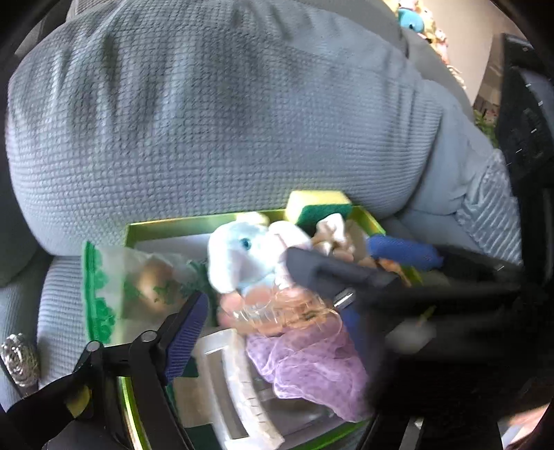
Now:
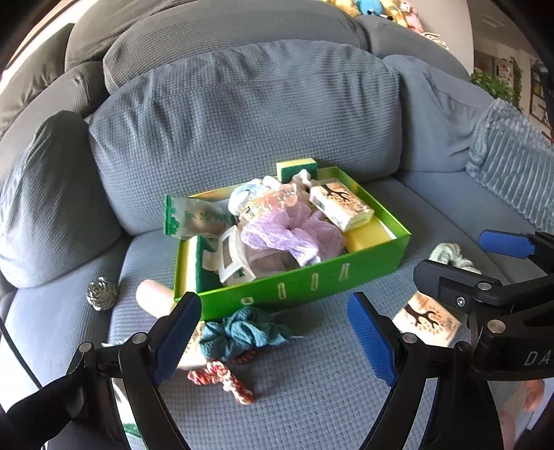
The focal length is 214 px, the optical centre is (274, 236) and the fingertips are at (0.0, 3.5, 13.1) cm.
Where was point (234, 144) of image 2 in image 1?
[231, 144]
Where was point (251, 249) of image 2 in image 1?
[267, 382]
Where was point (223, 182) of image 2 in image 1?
[196, 208]
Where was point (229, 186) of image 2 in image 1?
[205, 216]
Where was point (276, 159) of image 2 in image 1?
[294, 184]
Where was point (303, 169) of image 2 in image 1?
[336, 214]
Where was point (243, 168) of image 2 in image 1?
[236, 191]
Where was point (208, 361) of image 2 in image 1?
out of view
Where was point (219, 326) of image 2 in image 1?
out of view
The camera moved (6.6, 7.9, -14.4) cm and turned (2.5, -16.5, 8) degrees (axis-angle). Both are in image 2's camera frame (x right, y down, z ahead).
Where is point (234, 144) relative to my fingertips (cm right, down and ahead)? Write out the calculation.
In image 1: (231, 144)
Lens distortion: small
Corrected for the turn = (231, 144) rotated by (-2.5, 16.5, -8) degrees = (282, 159)
Parallax in x = 282 - 234 = 48 px
Pixels from centre = 282 - 274 = 8 px
Depth = (focal length * move right - pixels from centre * move ahead) / parallax = (214 * 6.6 - 8 * (-14.4)) / 48 = (1412.4 - (-115.2)) / 48 = 1527.6 / 48 = 31.8 cm
Right of the camera ≈ -6.5 cm
Down from the camera ≈ -14.7 cm
Offset = (right, down, depth) - fingertips = (-6.5, -14.7, 31.8) - (0.0, 3.5, 13.1) = (-6.5, -18.2, 18.7) cm
Between the fingers? no
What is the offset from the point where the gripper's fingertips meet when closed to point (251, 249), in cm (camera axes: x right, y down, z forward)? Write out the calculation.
In image 1: (267, 382)
Lens distortion: too large to triangulate
Depth ≈ 24.4 cm
Right of the camera = (x - centre x) * depth / focal length = (251 - 274) * 24.4 / 214 = -2.6 cm
Down from the camera = (y - centre y) * depth / focal length = (249 - 236) * 24.4 / 214 = 1.5 cm
Offset = (right, down, depth) - fingertips = (-2.6, 1.5, 24.4) - (0.0, 3.5, 13.1) = (-2.6, -2.0, 11.3) cm
Between the fingers? no
